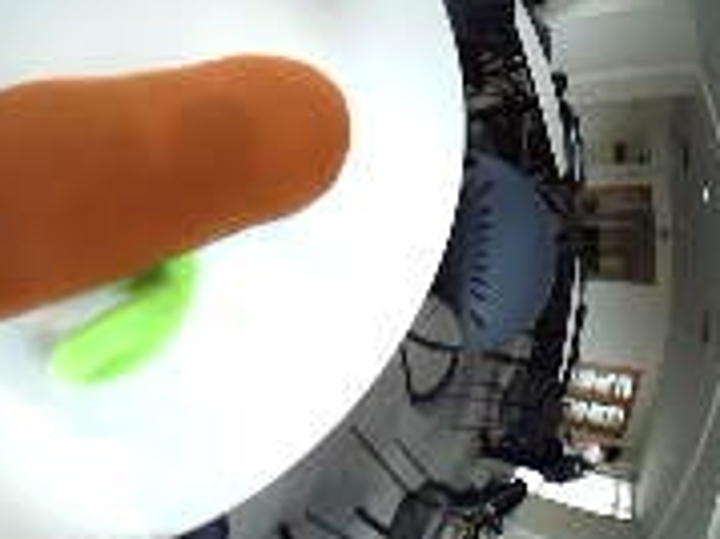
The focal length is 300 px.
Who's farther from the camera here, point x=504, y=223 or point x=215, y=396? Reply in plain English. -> Point x=504, y=223 is farther.
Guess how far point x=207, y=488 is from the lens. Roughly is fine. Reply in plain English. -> Point x=207, y=488 sits about 16 centimeters away.
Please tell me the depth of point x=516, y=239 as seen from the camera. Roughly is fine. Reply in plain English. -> Close to 90 centimeters.
